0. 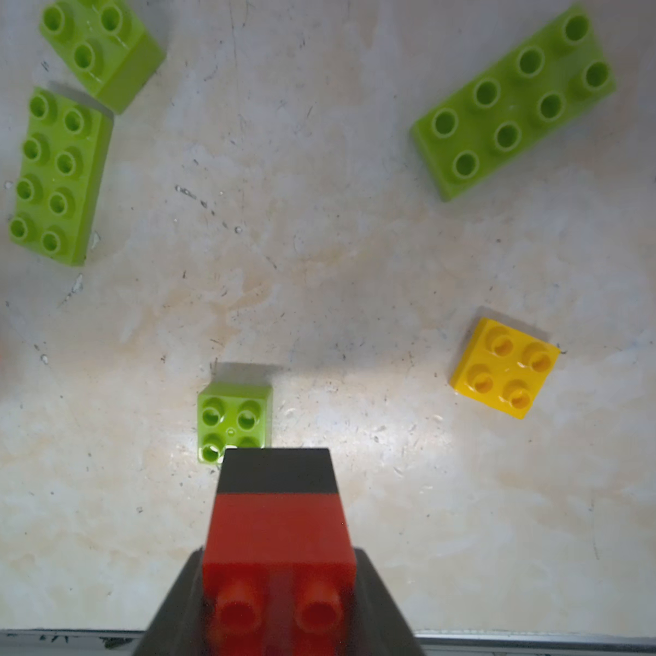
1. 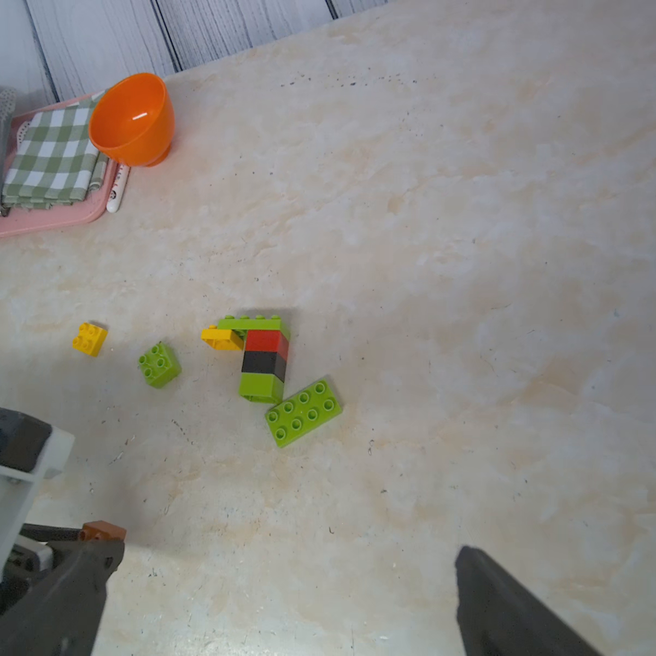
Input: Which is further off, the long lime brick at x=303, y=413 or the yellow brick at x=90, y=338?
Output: the yellow brick
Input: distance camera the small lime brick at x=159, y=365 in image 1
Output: around 36.7 centimeters
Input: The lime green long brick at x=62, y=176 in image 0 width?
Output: around 3.5 centimeters
